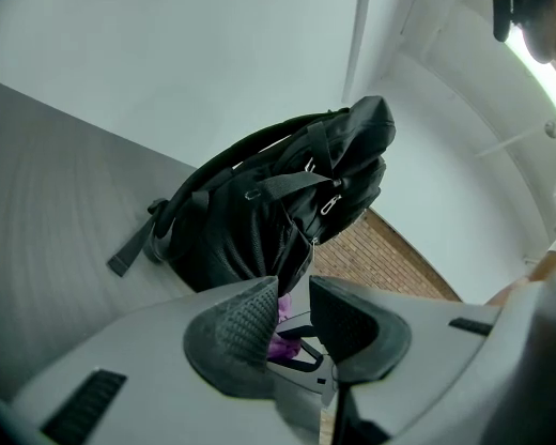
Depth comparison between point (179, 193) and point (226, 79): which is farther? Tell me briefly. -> I think point (226, 79).
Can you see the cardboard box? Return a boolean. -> false
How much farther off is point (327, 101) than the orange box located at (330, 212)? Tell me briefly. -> I can't answer that: there isn't an orange box in the photo.
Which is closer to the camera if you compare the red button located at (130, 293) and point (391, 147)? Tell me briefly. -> I can't tell, because I don't see any red button.
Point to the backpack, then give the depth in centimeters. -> (271, 210), 23.1 centimetres
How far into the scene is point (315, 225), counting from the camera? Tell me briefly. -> Its depth is about 29.6 centimetres.
